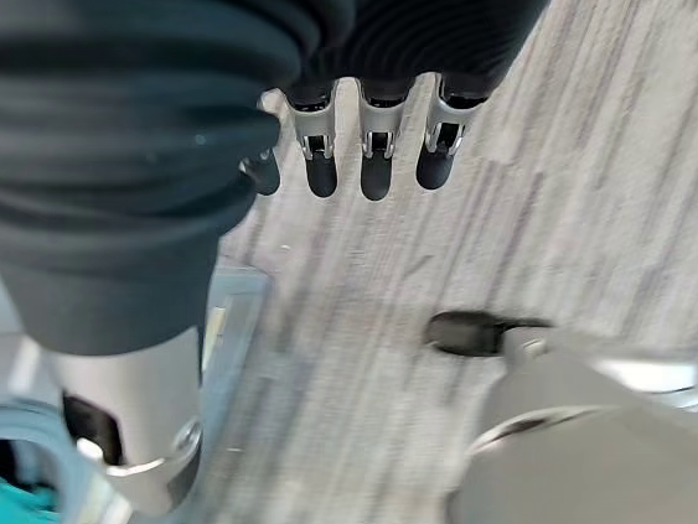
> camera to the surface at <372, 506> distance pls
57.0 cm.
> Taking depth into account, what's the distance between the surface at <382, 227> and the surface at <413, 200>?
5.7 cm.
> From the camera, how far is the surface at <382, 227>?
56.1 cm.
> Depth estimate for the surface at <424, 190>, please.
55.4 cm.
